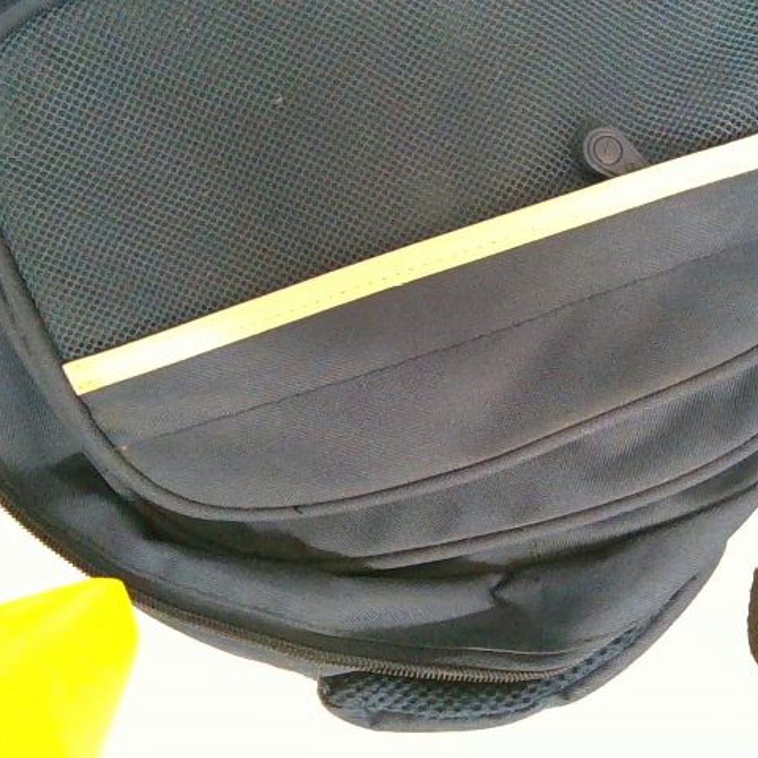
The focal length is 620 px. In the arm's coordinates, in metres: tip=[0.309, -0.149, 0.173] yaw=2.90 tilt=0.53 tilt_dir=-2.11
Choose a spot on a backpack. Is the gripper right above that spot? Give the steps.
Backpack: at (398, 335)
Where the gripper would land: (393, 505)
Offset right in the picture ≈ 0.001 m
Offset up in the picture ≈ 0.050 m
Picture right, in the arm's axes = (cos(yaw), sin(yaw)) = (cos(2.90), sin(2.90)) = (-0.971, 0.239)
Picture up, in the arm's axes = (-sin(yaw), cos(yaw)) = (-0.239, -0.971)
Move = offset right × picture right + offset up × picture up = 0.001 × (-0.971, 0.239) + 0.050 × (-0.239, -0.971) = (-0.013, -0.048) m
Goal = tip + move = (0.309, -0.149) + (-0.013, -0.048) = (0.296, -0.197) m
Distance to move = √((-0.013)² + (-0.048)²) = 0.050 m
Lined up (within 0.02 m)? 0.050 ≥ 0.02, so no
